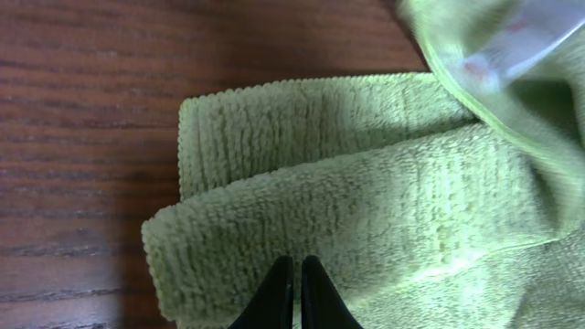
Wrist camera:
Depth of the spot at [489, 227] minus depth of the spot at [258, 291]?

2.1 inches

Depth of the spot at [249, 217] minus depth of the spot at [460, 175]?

-1.1 inches

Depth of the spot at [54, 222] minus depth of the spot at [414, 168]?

-0.8 inches

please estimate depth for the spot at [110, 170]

3.7 inches

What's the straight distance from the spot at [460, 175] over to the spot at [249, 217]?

3.4 inches

